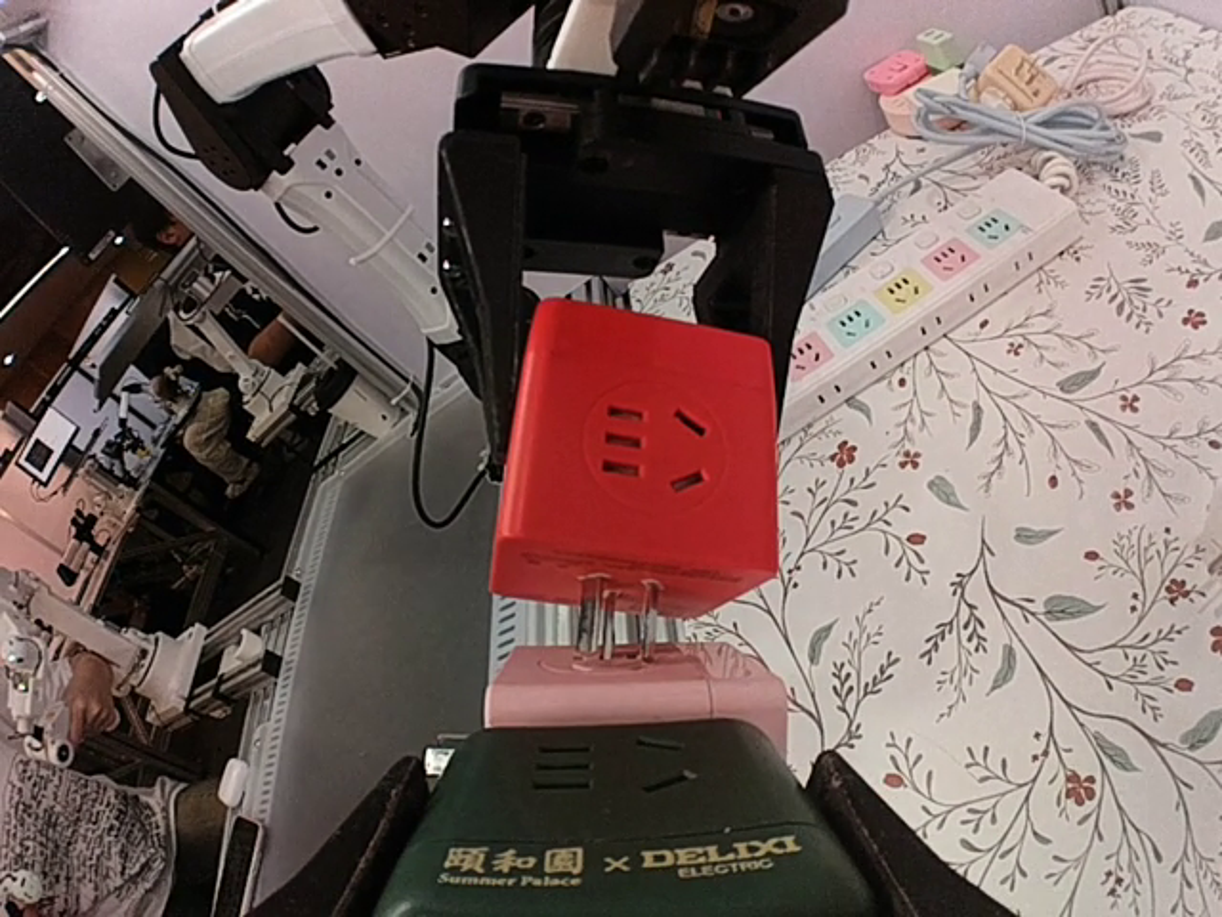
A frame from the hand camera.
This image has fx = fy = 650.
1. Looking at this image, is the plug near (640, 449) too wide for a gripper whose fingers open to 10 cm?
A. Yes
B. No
B. No
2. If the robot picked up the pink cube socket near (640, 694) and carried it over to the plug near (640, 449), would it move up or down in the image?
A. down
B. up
B. up
